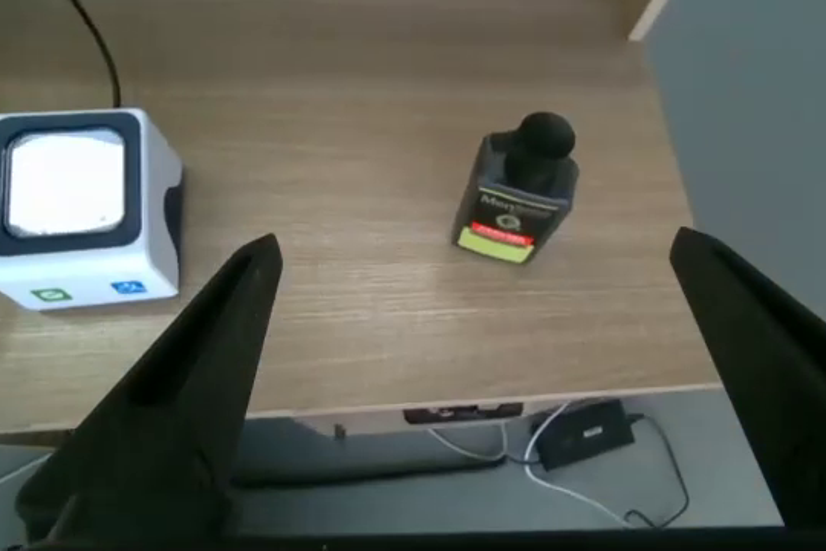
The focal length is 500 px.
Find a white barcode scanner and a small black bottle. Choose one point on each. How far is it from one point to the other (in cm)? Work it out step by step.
White barcode scanner: pixel (77, 199), depth ≈ 30.4 cm
Small black bottle: pixel (517, 199), depth ≈ 30.7 cm
Offset in the image plane ≈ 27.1 cm
Depth offset = 30.7 - 30.4 = 0.3 cm
Distance = sqrt(offset in the image plane^2 + depth offset^2) = sqrt(27.1^2 + 0.3^2) = 27.1 cm
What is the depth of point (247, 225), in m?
0.379
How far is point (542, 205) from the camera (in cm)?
30.9
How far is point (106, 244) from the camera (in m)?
0.300
